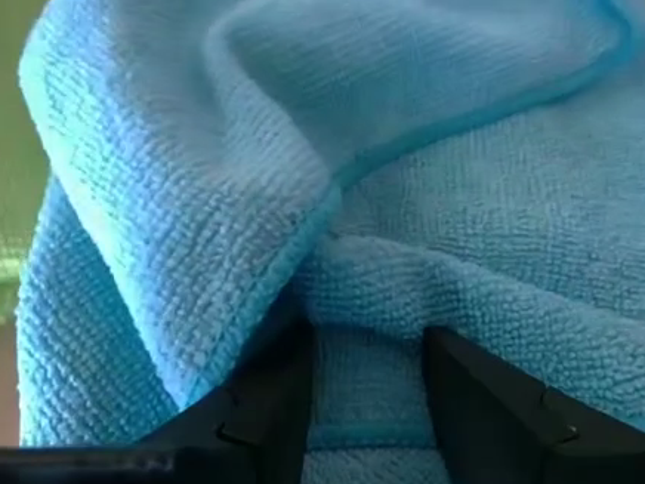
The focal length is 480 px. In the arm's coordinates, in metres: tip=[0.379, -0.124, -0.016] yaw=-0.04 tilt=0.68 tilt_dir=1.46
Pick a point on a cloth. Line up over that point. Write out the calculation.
Cloth: at (364, 351)
Spot straight below the gripper: (374, 349)
Gap right in the picture ≈ -0.003 m
Gap up in the picture ≈ -0.001 m
Picture right, in the arm's axes = (cos(yaw), sin(yaw)) = (cos(-0.04), sin(-0.04)) = (0.999, -0.040)
Picture up, in the arm's axes = (-sin(yaw), cos(yaw)) = (0.040, 0.999)
Move = gap right × picture right + gap up × picture up = -0.003 × (0.999, -0.040) + (-0.001) × (0.040, 0.999) = (-0.003, -0.001) m
New position = tip + move = (0.379, -0.124) + (-0.003, -0.001) = (0.376, -0.125) m
Distance to move = √((-0.003)² + (-0.001)²) = 0.003 m
Lined up already (within 0.02 m)? 0.003 < 0.02, so yes
